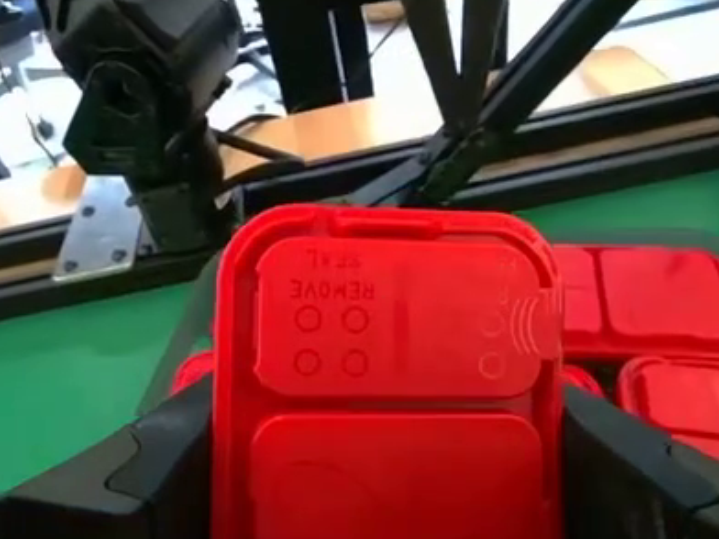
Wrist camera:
quick q: the bright red spice box near (x=386, y=404) under 0.04 m from the cam? Answer yes or no.

No.

Who's closer to the camera, the spot at (x=160, y=134) or the spot at (x=17, y=345)?

The spot at (x=160, y=134).

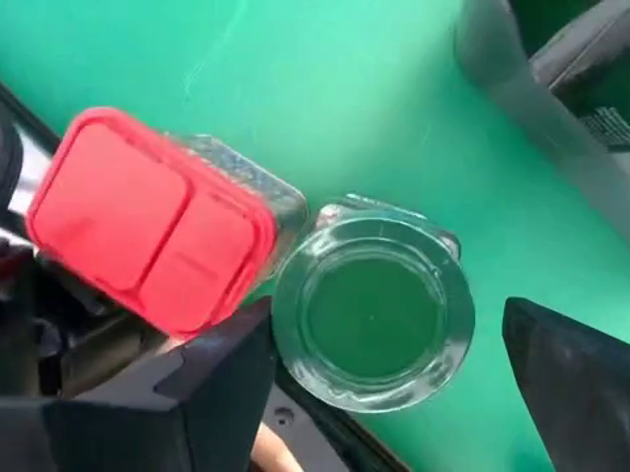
quick q: the green jar near (x=372, y=312) under 0.2 m from the cam? Answer yes or no.

Yes.

Who's closer to the camera, the red box near (x=154, y=236) or the spot at (x=509, y=185)?

The red box near (x=154, y=236).

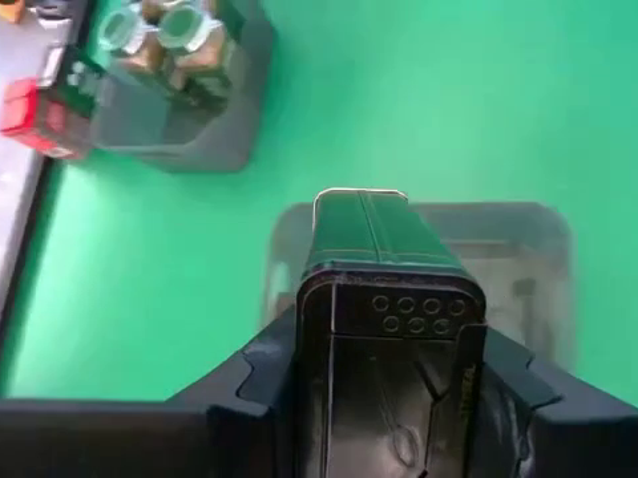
quick q: the spot at (x=346, y=31) under 0.2 m from the cam? Answer yes or no.

No.

Who's closer to the camera, the dark tin near (x=382, y=312) or the spot at (x=219, y=230)?

The dark tin near (x=382, y=312).

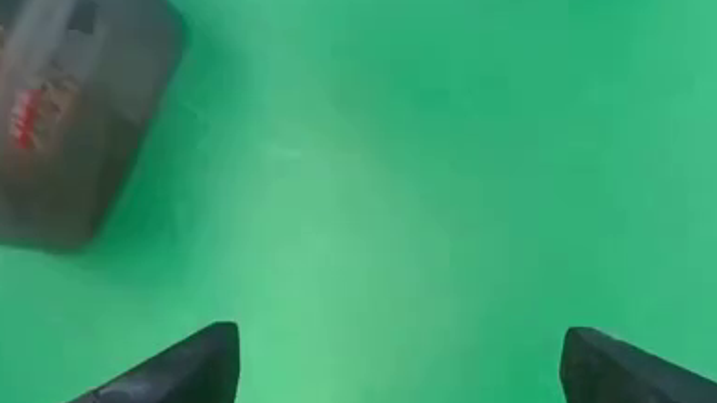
quick q: the red-box tray near (x=43, y=116) under 0.1 m from the cam? Answer yes or no.

No.

Who's closer to the camera, the spot at (x=134, y=353) or the spot at (x=693, y=342)?

The spot at (x=693, y=342).

